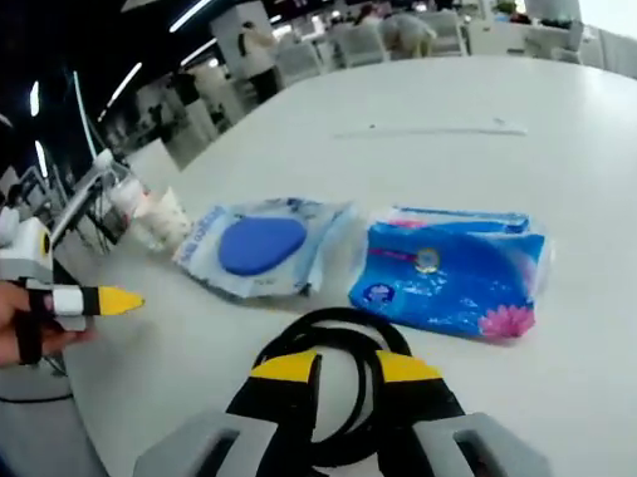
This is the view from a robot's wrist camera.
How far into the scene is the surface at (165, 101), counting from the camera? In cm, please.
351.0 cm.
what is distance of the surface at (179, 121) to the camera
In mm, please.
The camera is 3724 mm from the surface at (179, 121).
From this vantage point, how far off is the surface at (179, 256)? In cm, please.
It's 29.3 cm away.
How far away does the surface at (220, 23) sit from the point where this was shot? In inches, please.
115.9 in.
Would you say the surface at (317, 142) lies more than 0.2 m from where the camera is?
Yes.
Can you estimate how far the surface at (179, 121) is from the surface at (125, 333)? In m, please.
Estimated: 4.558 m.
